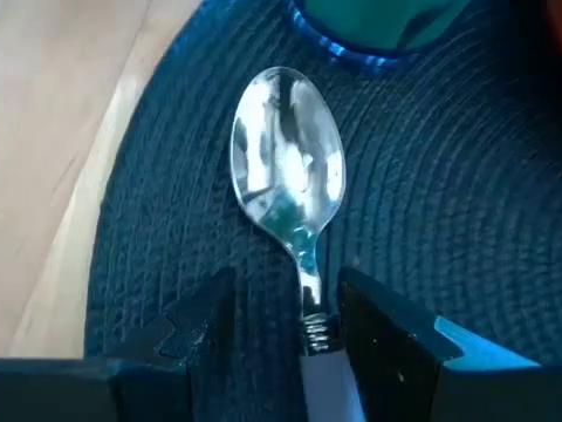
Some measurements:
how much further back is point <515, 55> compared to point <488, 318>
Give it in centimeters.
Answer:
about 2.8 cm
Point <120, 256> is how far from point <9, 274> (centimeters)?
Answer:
about 3.1 cm
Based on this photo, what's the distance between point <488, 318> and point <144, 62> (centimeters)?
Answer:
about 13.7 cm
